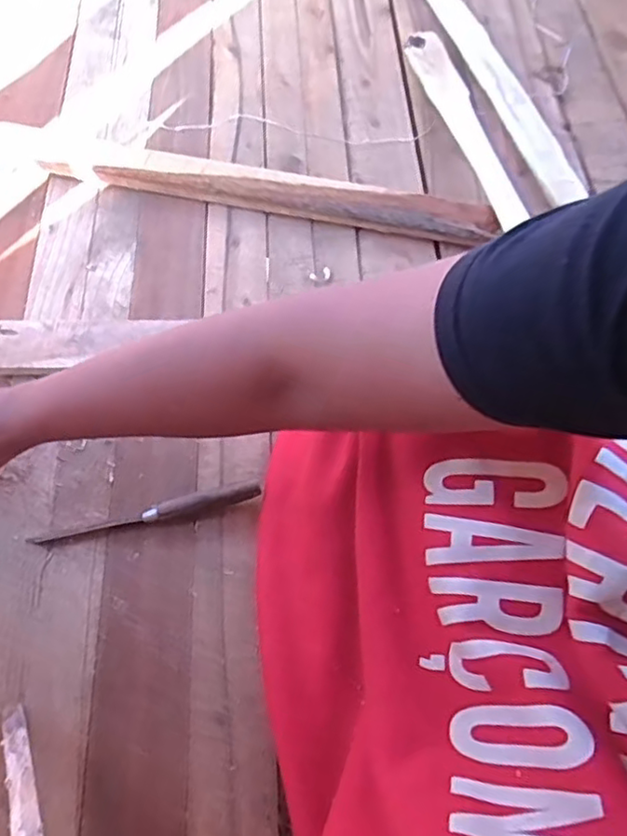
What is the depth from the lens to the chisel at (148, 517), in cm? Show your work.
Edges: (27, 542), (262, 490)
Physical size across the view ≈ 22.0 cm
Apparent size = sqrt((262 - 27)^2 + (542 - 490)^2) = 241 px
Focal length ≈ 640 px
Distance from the camera = focal length * physical size / apparent size = 640 * 22.0 / 241 = 58.4 cm
